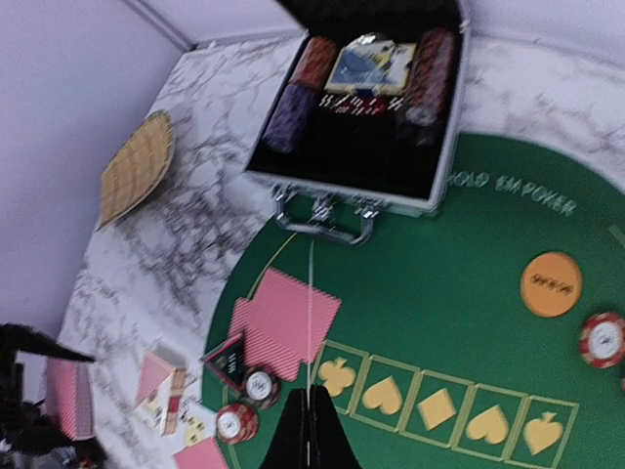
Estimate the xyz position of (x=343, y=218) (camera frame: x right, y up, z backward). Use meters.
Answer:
(0.036, 0.013, -0.313)

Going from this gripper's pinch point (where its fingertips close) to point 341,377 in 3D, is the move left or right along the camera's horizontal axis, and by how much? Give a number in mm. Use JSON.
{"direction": "right", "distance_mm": 31}

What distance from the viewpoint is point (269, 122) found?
0.358 m

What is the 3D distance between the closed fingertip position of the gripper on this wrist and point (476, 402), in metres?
0.191

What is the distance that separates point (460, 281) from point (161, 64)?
678 millimetres

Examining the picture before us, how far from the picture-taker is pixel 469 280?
0.242m

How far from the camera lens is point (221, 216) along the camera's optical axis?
1.309 feet

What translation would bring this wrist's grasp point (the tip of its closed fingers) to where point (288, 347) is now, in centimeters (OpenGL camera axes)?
(-1.6, -5.6, -20.9)

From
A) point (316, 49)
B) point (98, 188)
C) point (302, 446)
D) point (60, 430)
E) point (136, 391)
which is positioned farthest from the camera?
point (98, 188)

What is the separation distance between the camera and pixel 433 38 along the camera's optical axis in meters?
0.277

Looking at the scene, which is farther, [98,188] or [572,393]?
[98,188]

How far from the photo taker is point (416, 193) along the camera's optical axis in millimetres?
251

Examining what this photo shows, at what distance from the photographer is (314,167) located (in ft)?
1.097

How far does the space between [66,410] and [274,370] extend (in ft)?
0.641

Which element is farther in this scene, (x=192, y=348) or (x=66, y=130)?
(x=66, y=130)

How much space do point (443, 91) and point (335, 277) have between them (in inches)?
7.70

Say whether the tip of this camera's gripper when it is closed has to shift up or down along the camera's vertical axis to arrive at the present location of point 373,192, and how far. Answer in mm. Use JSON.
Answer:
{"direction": "up", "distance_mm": 83}

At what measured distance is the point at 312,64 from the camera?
0.347 meters

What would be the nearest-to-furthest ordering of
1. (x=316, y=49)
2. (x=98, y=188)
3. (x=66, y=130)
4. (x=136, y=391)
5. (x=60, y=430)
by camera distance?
(x=60, y=430), (x=316, y=49), (x=136, y=391), (x=66, y=130), (x=98, y=188)

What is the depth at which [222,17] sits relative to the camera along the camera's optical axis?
0.500 m

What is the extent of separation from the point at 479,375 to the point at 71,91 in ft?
2.383

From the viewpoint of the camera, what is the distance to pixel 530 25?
0.261 meters

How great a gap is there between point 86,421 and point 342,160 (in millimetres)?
329

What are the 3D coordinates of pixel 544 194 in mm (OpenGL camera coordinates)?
(197, 30, -227)

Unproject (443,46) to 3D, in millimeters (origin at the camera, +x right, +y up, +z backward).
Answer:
(135, 179, -272)

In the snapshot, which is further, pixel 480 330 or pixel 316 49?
pixel 316 49

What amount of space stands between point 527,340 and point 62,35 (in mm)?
782
